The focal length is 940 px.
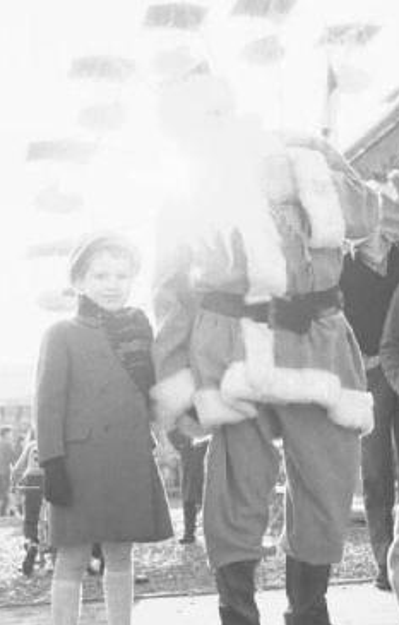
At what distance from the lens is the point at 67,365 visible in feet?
10.2

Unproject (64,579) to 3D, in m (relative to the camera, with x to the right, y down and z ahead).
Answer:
(-0.43, 0.84, 2.93)

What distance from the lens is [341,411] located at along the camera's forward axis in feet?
9.58

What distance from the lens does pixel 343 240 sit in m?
3.05

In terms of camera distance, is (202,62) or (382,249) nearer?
(382,249)

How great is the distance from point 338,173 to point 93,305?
93 centimetres

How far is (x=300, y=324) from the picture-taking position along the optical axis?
2.97 metres

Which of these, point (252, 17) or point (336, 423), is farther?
point (252, 17)

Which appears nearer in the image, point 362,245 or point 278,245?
point 278,245

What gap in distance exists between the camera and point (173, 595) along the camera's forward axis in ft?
15.1

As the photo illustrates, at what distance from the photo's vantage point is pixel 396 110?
13.3 metres

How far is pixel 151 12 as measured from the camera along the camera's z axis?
23383mm

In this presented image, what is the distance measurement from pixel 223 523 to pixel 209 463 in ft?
0.65

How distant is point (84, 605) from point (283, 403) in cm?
216

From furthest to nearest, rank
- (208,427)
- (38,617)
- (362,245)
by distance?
(38,617) > (362,245) > (208,427)

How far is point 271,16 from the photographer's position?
23.1m

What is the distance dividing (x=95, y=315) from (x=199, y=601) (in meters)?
1.85

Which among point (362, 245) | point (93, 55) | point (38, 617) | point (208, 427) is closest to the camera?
point (208, 427)

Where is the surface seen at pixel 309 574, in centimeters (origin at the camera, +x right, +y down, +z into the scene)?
(34, 83, 289)

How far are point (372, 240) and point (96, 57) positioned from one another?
2035 centimetres

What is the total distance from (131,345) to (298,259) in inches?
25.0

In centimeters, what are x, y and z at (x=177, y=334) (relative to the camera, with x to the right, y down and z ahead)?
(-7, 7, 307)

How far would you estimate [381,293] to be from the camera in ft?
15.1
